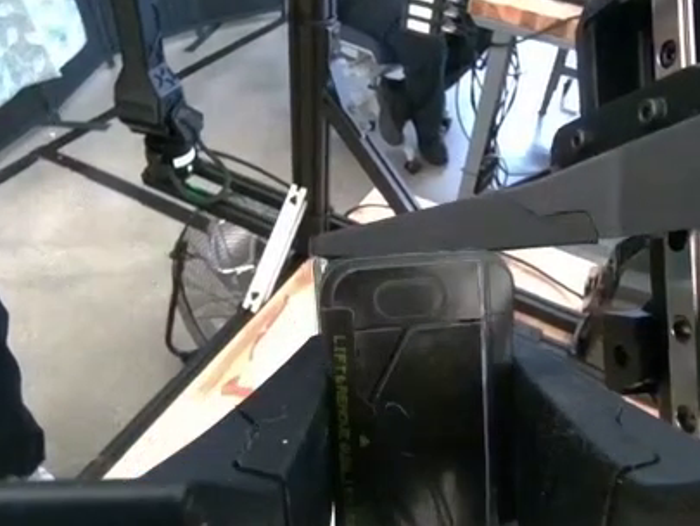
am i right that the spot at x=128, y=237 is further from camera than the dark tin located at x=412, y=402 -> yes
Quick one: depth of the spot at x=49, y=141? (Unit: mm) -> about 2379 mm
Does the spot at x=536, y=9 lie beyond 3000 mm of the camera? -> no
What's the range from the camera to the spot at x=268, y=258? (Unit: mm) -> about 658 mm
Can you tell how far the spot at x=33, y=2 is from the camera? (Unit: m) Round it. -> about 2.23 m
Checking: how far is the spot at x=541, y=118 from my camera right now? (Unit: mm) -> about 2395 mm
